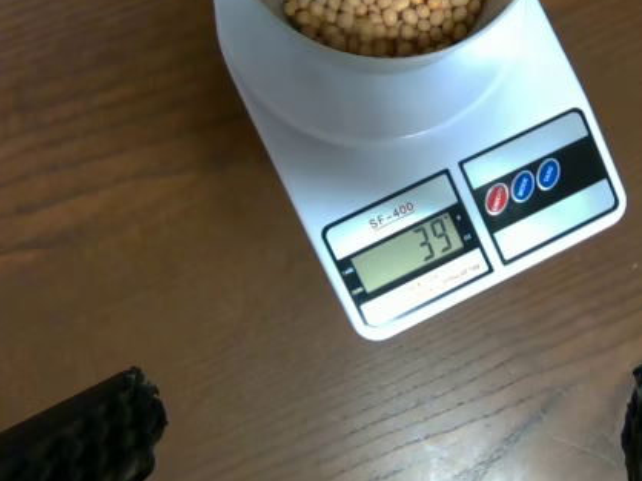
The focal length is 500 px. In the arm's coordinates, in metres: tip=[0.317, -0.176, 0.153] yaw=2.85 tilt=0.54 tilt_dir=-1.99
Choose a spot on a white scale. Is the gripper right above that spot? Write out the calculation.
White scale: pixel (446, 168)
Going straight down, the gripper lands at: (371, 325)
Gap right in the picture ≈ 0.035 m
Gap up in the picture ≈ 0.075 m
Picture right, in the arm's axes = (cos(yaw), sin(yaw)) = (cos(2.85), sin(2.85)) = (-0.958, 0.287)
Picture up, in the arm's axes = (-sin(yaw), cos(yaw)) = (-0.287, -0.958)
Move = gap right × picture right + gap up × picture up = 0.035 × (-0.958, 0.287) + 0.075 × (-0.287, -0.958) = (-0.055, -0.062) m
Target = tip + move = (0.317, -0.176) + (-0.055, -0.062) = (0.262, -0.238) m
Length of the move = √((-0.055)² + (-0.062)²) = 0.083 m
Lined up (within 0.02 m)? 0.083 ≥ 0.02, so no
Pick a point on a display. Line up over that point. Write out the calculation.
Display: pixel (426, 243)
Going straight down, the gripper lands at: (371, 325)
Gap right in the picture ≈ 0.026 m
Gap up in the picture ≈ 0.039 m
Picture right, in the arm's axes = (cos(yaw), sin(yaw)) = (cos(2.85), sin(2.85)) = (-0.958, 0.287)
Picture up, in the arm's axes = (-sin(yaw), cos(yaw)) = (-0.287, -0.958)
Move = gap right × picture right + gap up × picture up = 0.026 × (-0.958, 0.287) + 0.039 × (-0.287, -0.958) = (-0.036, -0.030) m
Target = tip + move = (0.317, -0.176) + (-0.036, -0.030) = (0.281, -0.206) m
Length of the move = √((-0.036)² + (-0.030)²) = 0.047 m
Lined up before moving (within 0.02 m)? 0.047 ≥ 0.02, so no
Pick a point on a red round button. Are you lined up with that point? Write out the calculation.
Red round button: pixel (496, 197)
Going straight down, the gripper lands at: (371, 325)
Gap right in the picture ≈ 0.061 m
Gap up in the picture ≈ 0.062 m
Picture right, in the arm's axes = (cos(yaw), sin(yaw)) = (cos(2.85), sin(2.85)) = (-0.958, 0.287)
Picture up, in the arm's axes = (-sin(yaw), cos(yaw)) = (-0.287, -0.958)
Move = gap right × picture right + gap up × picture up = 0.061 × (-0.958, 0.287) + 0.062 × (-0.287, -0.958) = (-0.076, -0.042) m
Target = tip + move = (0.317, -0.176) + (-0.076, -0.042) = (0.241, -0.218) m
Length of the move = √((-0.076)² + (-0.042)²) = 0.087 m
Lined up (within 0.02 m)? 0.087 ≥ 0.02, so no
